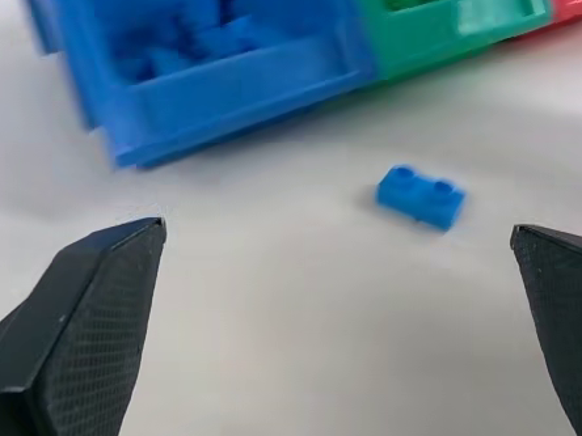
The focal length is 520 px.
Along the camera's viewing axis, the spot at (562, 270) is 8 cm out.
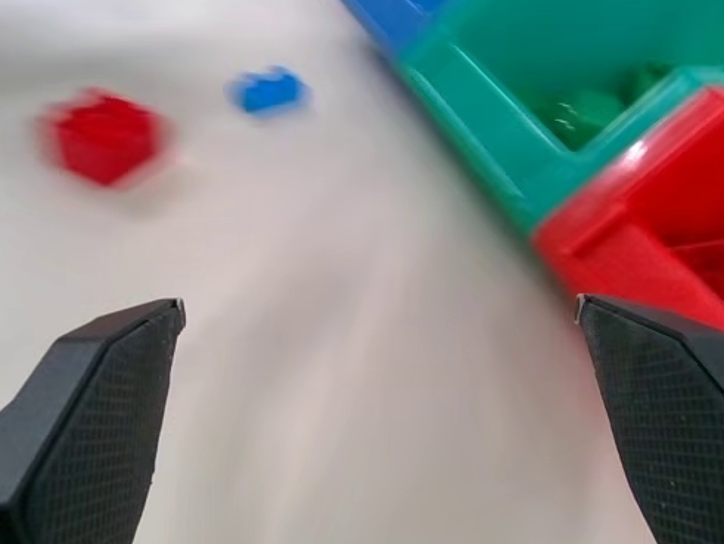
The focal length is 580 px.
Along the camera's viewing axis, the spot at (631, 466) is 9 cm out.
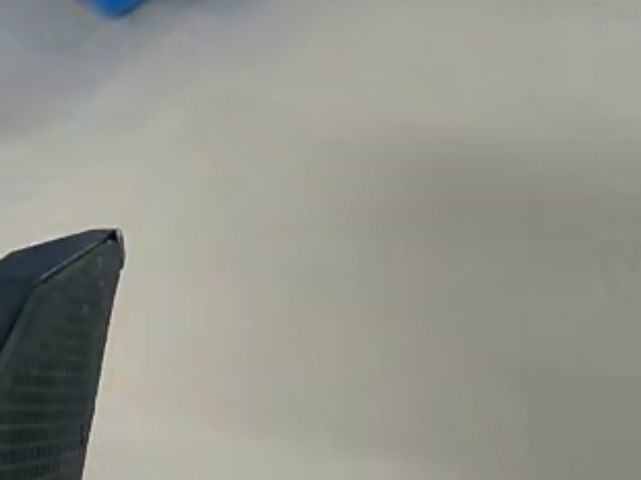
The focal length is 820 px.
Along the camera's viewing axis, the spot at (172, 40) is 20 cm out.
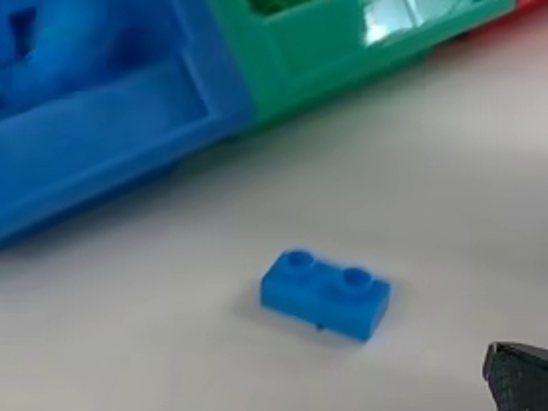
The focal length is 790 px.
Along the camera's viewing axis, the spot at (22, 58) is 28 cm out.
